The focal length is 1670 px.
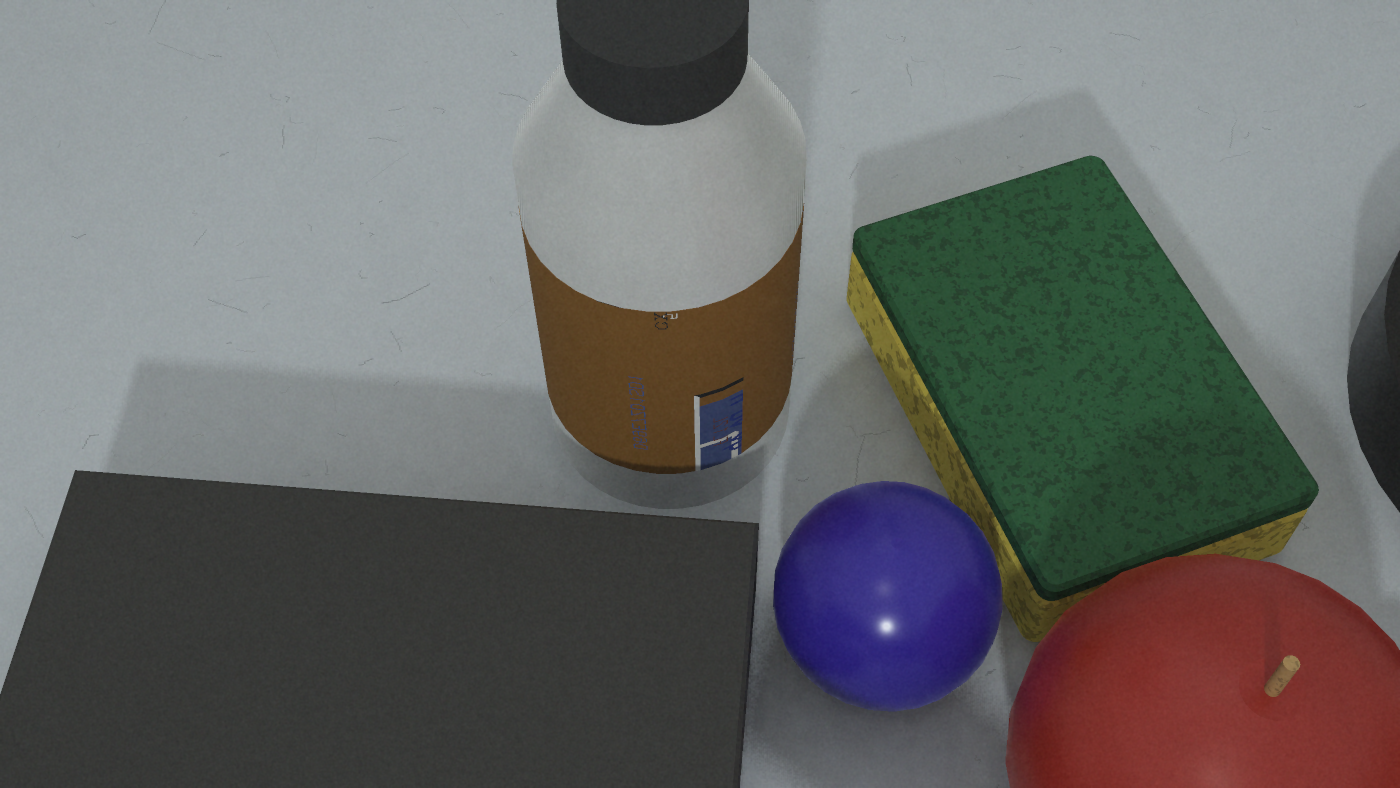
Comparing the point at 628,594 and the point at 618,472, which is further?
the point at 618,472

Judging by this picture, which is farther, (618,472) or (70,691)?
(618,472)

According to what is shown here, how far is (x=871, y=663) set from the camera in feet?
0.968

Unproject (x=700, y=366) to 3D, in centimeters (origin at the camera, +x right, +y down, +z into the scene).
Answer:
(0.0, -0.5, 30.3)

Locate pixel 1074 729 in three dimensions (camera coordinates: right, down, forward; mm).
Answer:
(60, 53, 265)

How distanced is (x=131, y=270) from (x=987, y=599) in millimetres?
210

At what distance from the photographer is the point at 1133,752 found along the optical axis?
0.257 m

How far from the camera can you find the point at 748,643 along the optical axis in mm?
300

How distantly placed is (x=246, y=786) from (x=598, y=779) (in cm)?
6.0

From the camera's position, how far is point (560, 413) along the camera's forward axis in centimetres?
33.8

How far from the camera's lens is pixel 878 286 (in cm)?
34.8

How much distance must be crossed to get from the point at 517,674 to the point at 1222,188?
0.679ft

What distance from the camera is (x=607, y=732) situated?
11.44 inches

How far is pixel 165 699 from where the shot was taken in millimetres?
294

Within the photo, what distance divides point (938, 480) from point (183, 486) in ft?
0.499

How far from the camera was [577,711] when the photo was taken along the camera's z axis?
293 mm

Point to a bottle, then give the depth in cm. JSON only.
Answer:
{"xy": [663, 247], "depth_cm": 27.5}

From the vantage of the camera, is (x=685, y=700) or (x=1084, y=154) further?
(x=1084, y=154)
